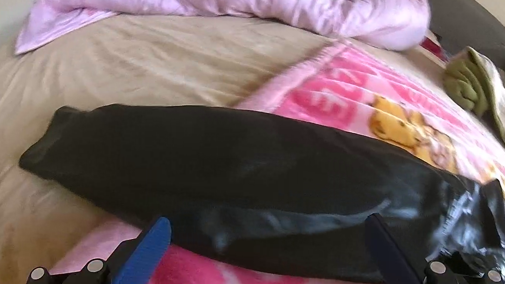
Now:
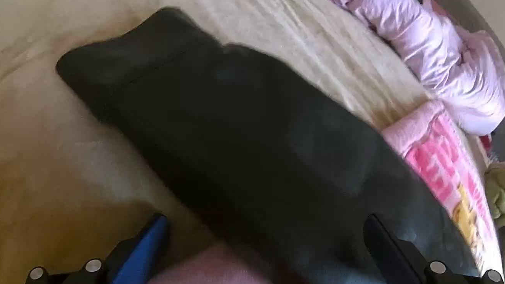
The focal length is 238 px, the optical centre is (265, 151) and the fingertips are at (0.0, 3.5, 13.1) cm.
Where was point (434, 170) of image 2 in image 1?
[322, 101]
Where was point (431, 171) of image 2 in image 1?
[319, 104]
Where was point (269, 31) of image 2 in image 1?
[135, 81]
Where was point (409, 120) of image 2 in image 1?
[278, 75]
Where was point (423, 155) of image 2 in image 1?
[301, 96]
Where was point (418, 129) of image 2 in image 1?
[291, 78]
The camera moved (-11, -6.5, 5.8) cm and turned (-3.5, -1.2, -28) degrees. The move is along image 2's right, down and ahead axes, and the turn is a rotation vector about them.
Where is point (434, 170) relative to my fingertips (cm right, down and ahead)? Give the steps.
In image 1: (322, 101)
Lens distortion: too large to triangulate
Estimated depth ≈ 25.6 cm
Right of the camera ≈ 22.5 cm
Down from the camera ≈ 2.6 cm
From the fingertips = (right, down, depth) − fingertips = (22.5, 2.6, 25.6) − (0.0, 3.5, 13.1) = (22.5, -0.9, 12.5) cm
Between the fingers? no
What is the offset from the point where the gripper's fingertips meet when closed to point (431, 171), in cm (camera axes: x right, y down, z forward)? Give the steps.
In image 1: (319, 104)
Lens distortion: too large to triangulate
Estimated depth ≈ 25.2 cm
Right of the camera ≈ 21.6 cm
Down from the camera ≈ 2.6 cm
From the fingertips = (right, down, depth) − fingertips = (21.6, 2.6, 25.2) − (0.0, 3.5, 13.1) = (21.6, -0.9, 12.1) cm
Between the fingers? no
